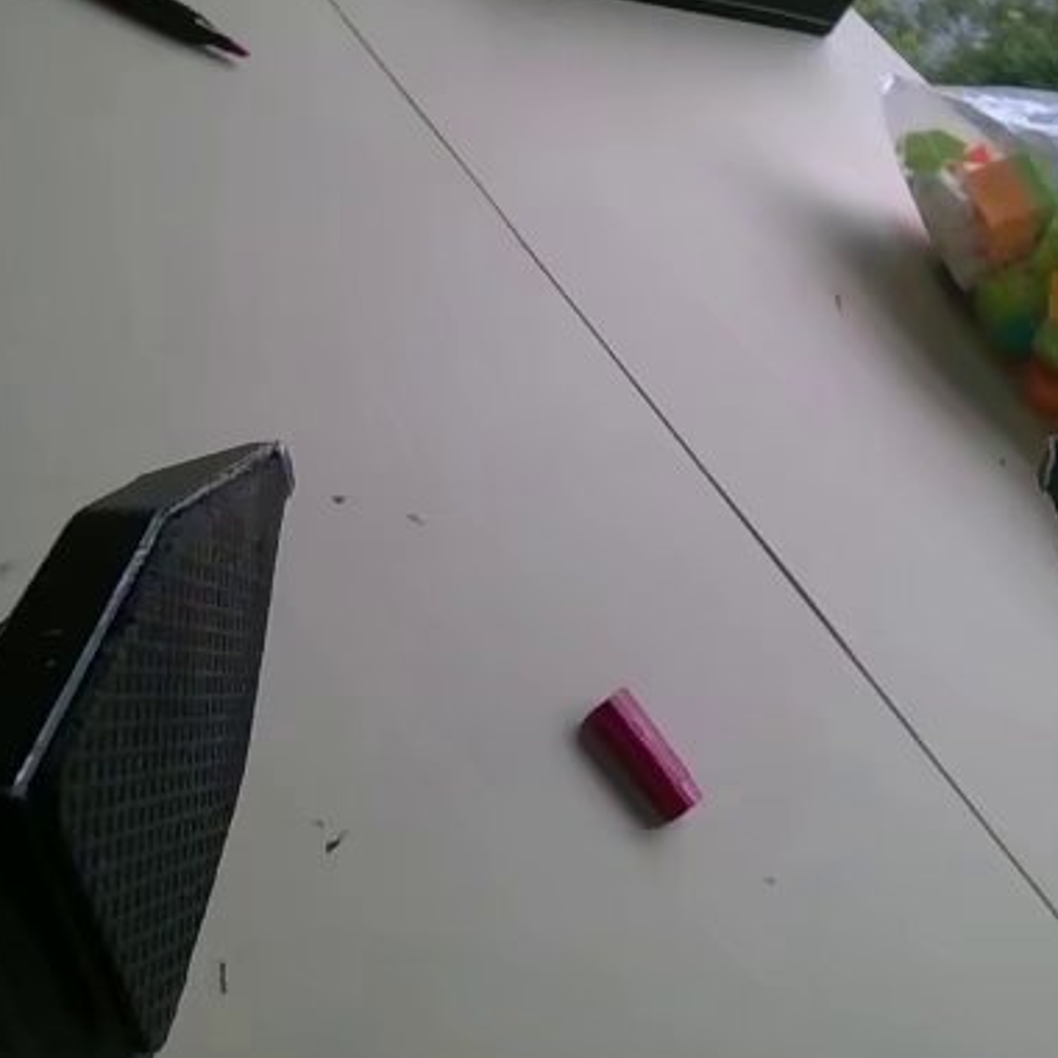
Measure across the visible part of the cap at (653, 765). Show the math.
Actual size: about 3.2 cm
Endpoints: (600, 702), (689, 809)
Size in the image = sqrt((689 - 600)^2 + (809 - 702)^2) = 139 px
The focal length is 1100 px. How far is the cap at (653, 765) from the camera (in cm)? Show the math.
Depth = focal length * actual size / size in the image = 1100 * 3.2 / 139 = 25.3 cm
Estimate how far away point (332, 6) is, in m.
0.429
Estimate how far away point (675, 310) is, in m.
0.401
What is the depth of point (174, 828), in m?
0.073
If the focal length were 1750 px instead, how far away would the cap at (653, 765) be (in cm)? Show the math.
Depth = focal length * actual size / size in the image = 1750 * 3.2 / 139 = 40.3 cm
